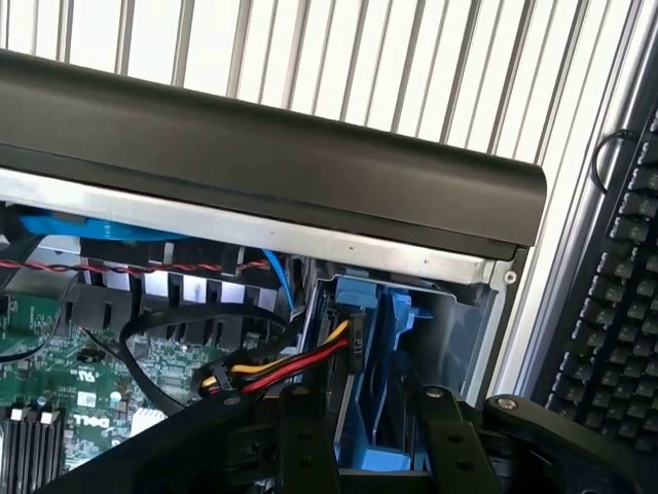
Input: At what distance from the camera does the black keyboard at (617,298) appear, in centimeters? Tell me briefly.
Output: Estimated at 29.7 centimetres.
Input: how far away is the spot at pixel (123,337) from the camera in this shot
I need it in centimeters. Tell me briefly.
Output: I'd estimate 16.5 centimetres.
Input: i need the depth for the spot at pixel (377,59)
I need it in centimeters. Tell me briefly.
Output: Looks like 29.7 centimetres.
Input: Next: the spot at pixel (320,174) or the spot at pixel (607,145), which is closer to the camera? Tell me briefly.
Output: The spot at pixel (320,174) is nearer the lens.
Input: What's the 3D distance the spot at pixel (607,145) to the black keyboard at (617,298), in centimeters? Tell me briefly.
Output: approx 11.9 centimetres
